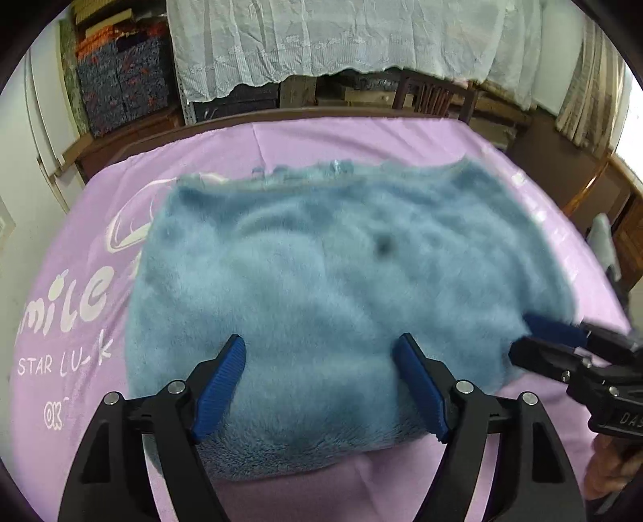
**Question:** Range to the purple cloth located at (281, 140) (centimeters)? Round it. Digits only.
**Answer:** 33

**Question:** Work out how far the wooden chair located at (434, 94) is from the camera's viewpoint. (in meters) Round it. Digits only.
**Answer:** 0.68

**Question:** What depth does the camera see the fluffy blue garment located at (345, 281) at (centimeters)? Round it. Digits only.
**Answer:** 14

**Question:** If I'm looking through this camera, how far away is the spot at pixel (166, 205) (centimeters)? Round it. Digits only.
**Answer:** 15

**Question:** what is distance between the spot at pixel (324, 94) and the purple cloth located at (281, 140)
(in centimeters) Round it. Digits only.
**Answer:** 90

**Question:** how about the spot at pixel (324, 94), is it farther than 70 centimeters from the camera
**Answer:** Yes

